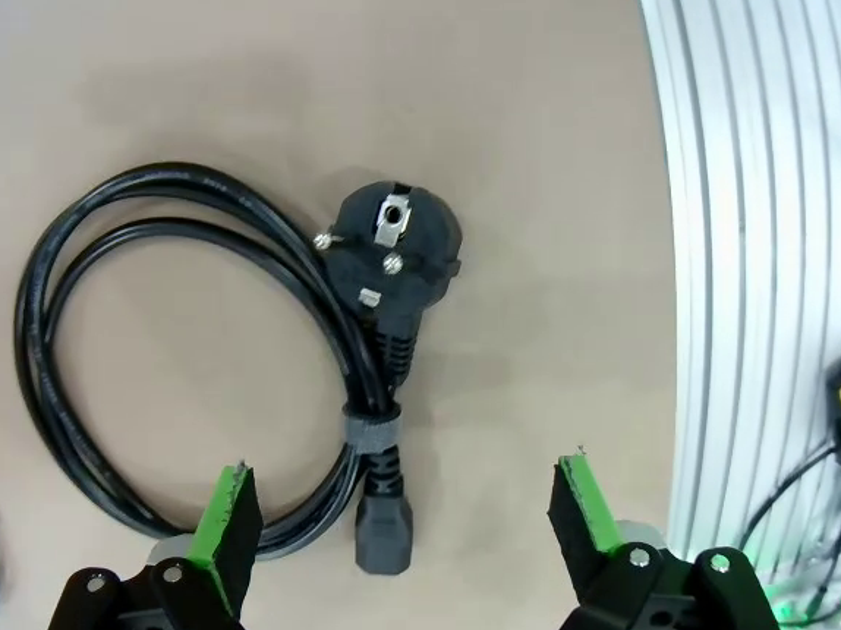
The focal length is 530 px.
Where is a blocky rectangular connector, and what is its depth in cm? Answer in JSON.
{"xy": [383, 526], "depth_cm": 18.6}
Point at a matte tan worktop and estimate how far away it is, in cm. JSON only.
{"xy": [381, 52], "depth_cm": 15.7}
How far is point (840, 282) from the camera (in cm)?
32.2
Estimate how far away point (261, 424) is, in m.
0.195
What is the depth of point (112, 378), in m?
0.191
